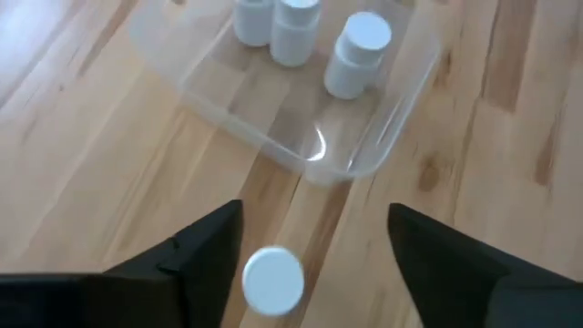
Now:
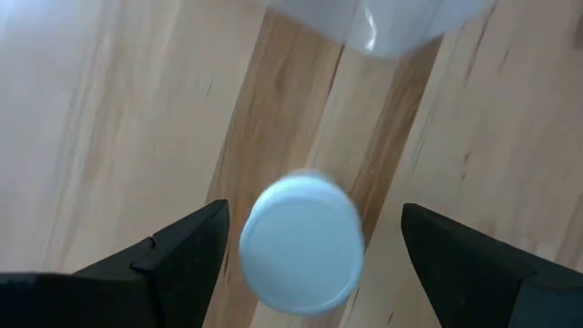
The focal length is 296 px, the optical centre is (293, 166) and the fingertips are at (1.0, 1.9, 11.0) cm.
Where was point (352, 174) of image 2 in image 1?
[303, 249]
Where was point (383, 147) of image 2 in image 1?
[321, 236]
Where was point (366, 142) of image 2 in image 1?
[311, 231]
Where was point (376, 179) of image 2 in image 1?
[316, 255]
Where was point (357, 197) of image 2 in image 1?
[305, 263]
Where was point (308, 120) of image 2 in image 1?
[277, 216]
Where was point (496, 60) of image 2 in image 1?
[381, 195]
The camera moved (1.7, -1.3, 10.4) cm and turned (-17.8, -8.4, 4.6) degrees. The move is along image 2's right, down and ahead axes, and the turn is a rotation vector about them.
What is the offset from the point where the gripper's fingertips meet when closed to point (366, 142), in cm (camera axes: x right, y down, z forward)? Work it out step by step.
Same point in image 1: (311, 231)
Lens distortion: small, but the point shifts too little to triangulate reliably
Depth ≈ 15.2 cm
Right of the camera = (x - centre x) · depth / focal length = (366 - 293) · 15.2 / 296 = 3.7 cm
Down from the camera = (y - centre y) · depth / focal length = (142 - 166) · 15.2 / 296 = -1.2 cm
Offset = (right, down, depth) - fingertips = (3.7, -1.2, 15.2) - (1.0, 1.9, 11.0) = (2.7, -3.1, 4.2) cm
Between the fingers? no
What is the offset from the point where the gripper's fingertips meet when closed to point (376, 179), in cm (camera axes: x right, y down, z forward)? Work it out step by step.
Same point in image 1: (316, 255)
Lens distortion: small
Without the rotation = (316, 255) rotated by (17.8, 8.4, -4.6) degrees = (362, 158)
Parallax in y = 158 - 179 = -21 px
Pixels from centre = 158 - 166 = -8 px
Depth = (focal length · move down - pixels from centre · move ahead) / parallax = (296 · (-1.3) - (-8) · 10.4) / (-21) = (-384.8 - (-83.2)) / (-21) = -301.6 / (-21) = 14.4 cm
Right of the camera = (x - centre x) · depth / focal length = (376 - 293) · 14.4 / 296 = 4.0 cm
Down from the camera = (y - centre y) · depth / focal length = (179 - 166) · 14.4 / 296 = 0.6 cm
Offset = (right, down, depth) - fingertips = (4.0, 0.6, 14.4) - (1.0, 1.9, 11.0) = (3.0, -1.3, 3.4) cm
Between the fingers? no
